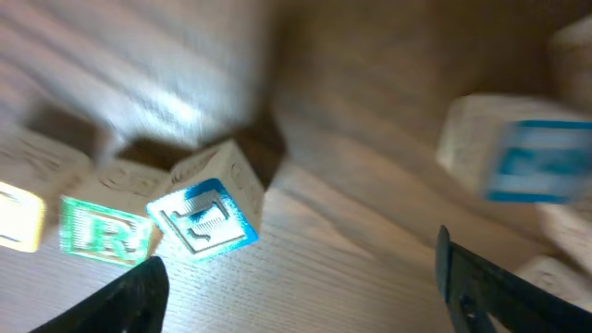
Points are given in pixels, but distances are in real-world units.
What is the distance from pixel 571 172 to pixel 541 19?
5.4cm

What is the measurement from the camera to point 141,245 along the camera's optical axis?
11.1cm

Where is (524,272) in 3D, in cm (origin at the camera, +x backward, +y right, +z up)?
(-15.7, 12.2, -5.7)

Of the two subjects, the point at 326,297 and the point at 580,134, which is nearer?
the point at 580,134

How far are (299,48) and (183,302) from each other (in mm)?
150

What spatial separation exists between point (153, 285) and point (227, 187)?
0.036m

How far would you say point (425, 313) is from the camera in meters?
0.176

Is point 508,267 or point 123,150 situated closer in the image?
point 123,150

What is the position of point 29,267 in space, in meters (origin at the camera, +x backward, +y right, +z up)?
(-0.158, -0.140, -0.055)

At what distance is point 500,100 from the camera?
0.108 meters

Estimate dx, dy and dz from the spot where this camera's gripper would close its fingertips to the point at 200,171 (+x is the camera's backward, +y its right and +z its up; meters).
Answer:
(-0.014, -0.033, 0.032)

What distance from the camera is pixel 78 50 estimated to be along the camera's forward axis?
0.354 ft

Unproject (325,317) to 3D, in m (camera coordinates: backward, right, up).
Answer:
(-0.177, 0.019, -0.091)

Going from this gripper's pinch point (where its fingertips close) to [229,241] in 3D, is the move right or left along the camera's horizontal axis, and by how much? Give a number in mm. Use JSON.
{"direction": "left", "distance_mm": 23}

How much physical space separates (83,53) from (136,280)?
0.084 m

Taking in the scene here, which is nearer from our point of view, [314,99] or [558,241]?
[314,99]

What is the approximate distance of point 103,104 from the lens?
117 millimetres

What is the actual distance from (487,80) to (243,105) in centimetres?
9.4

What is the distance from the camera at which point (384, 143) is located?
0.411 ft

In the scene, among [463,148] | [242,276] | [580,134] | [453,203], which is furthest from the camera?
[242,276]

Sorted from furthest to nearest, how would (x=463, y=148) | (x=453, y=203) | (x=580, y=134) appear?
(x=453, y=203), (x=463, y=148), (x=580, y=134)

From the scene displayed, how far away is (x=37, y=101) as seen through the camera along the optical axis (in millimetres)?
116

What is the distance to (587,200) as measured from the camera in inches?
4.85

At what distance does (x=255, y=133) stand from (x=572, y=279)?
0.161 metres

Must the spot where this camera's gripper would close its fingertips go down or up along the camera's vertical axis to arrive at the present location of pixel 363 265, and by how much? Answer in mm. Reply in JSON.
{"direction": "down", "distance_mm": 18}

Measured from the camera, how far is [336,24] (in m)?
0.104

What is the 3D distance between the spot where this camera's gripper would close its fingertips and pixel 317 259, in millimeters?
64
